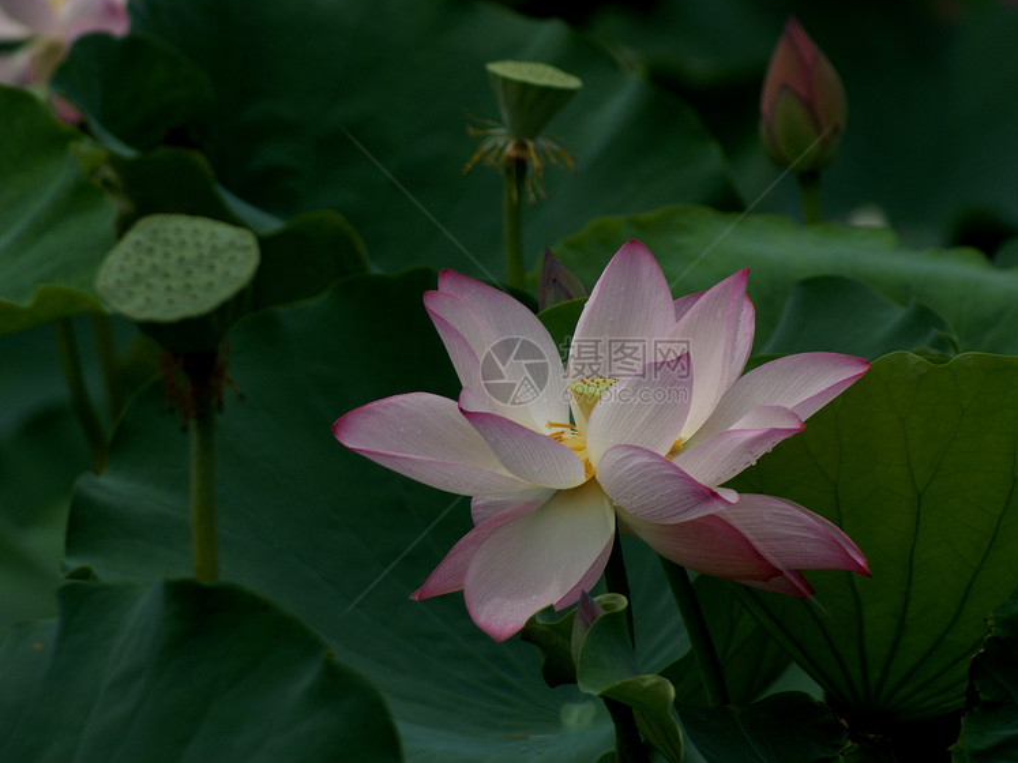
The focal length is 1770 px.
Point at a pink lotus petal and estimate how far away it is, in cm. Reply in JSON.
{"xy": [427, 444], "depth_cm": 74.0}
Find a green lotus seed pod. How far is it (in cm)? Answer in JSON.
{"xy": [180, 278], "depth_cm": 71.4}
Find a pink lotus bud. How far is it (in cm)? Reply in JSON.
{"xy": [801, 104], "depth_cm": 118.0}
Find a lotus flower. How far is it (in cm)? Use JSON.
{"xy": [608, 442], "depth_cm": 72.8}
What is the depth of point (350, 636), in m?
0.87
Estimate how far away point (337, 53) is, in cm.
131.1
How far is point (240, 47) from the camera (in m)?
1.30
